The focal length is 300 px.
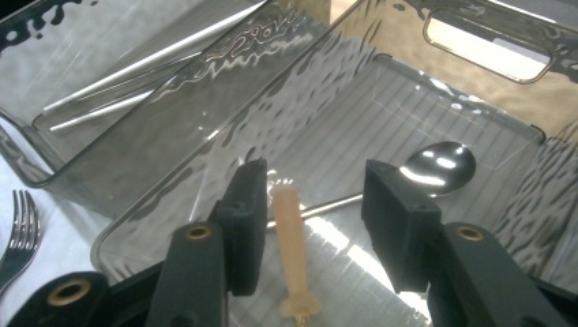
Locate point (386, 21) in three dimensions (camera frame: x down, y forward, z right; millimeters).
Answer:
(-118, 241, 81)

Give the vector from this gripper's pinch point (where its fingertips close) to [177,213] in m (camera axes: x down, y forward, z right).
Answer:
(0.019, 0.055, -0.071)

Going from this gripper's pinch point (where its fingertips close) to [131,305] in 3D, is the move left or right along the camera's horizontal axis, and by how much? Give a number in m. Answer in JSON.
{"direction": "left", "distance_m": 0.042}

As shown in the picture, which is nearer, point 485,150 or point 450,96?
point 485,150

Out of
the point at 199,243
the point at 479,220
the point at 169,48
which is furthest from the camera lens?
the point at 169,48

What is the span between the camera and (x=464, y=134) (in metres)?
0.23

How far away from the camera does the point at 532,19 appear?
0.580 feet

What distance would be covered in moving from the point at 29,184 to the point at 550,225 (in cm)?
25.1

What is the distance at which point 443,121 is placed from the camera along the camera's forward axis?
0.23 metres

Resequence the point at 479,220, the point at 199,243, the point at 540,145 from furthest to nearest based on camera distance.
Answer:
the point at 540,145 > the point at 479,220 > the point at 199,243

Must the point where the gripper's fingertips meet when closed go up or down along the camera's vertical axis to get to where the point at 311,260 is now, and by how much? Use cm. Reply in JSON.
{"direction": "down", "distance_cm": 5.5}

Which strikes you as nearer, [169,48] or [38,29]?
[38,29]

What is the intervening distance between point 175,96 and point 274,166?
8.6cm

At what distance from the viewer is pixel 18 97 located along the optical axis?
0.816 ft

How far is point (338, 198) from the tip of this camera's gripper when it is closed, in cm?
10.4

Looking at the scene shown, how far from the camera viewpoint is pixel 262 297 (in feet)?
0.61

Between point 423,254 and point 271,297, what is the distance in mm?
133

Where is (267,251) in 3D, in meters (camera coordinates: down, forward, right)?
(0.058, 0.198, -0.013)

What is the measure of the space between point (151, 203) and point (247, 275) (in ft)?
0.29

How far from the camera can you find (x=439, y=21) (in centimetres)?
21.6

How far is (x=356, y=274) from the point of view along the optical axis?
0.614 ft

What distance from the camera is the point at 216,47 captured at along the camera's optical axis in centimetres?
18.8

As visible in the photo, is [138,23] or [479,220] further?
[138,23]

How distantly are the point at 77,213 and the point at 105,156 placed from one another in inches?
3.56

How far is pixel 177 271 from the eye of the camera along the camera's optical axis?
5.8cm

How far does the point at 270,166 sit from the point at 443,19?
0.17 meters

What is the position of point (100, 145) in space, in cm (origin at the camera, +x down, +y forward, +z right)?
(-1.1, 16.2, -10.4)
